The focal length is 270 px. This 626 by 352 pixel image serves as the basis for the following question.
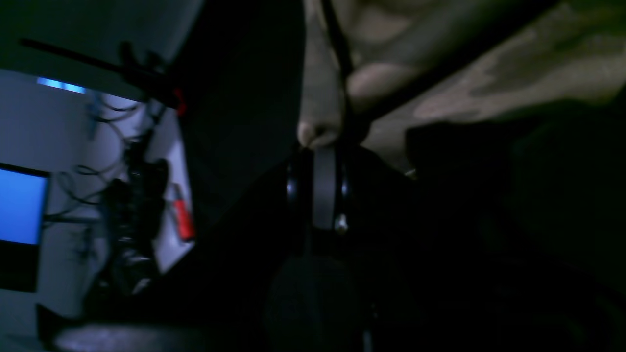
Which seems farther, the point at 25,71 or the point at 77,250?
the point at 77,250

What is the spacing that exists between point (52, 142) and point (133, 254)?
4.556 feet

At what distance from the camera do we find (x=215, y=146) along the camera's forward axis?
0.386 m

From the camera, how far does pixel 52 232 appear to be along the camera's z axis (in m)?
1.103

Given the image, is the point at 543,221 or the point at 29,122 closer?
the point at 543,221

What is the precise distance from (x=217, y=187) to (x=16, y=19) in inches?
18.14

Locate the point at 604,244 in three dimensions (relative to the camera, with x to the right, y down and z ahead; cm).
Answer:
(11.9, 2.8, 10.3)

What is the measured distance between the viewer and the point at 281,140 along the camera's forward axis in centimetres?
28.6

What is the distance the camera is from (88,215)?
35.91 inches

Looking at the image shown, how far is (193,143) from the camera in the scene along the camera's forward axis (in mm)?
435

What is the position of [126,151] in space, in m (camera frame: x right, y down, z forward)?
(-0.446, -0.058, 0.642)

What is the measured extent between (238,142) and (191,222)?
0.147 metres

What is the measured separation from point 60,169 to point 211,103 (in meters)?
1.482

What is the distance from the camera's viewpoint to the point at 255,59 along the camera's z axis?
343mm

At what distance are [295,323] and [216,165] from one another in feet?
0.775

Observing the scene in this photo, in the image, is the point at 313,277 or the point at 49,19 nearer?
the point at 313,277

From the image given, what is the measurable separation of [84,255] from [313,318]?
121.4 centimetres

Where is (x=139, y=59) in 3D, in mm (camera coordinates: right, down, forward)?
(-353, -236, 547)

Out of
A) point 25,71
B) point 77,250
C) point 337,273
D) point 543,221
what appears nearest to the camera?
point 543,221

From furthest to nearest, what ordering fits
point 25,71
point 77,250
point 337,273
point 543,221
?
point 77,250 → point 25,71 → point 337,273 → point 543,221

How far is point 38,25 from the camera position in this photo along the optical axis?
0.456 m

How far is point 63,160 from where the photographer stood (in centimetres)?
138.8

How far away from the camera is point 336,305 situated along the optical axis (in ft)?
0.676
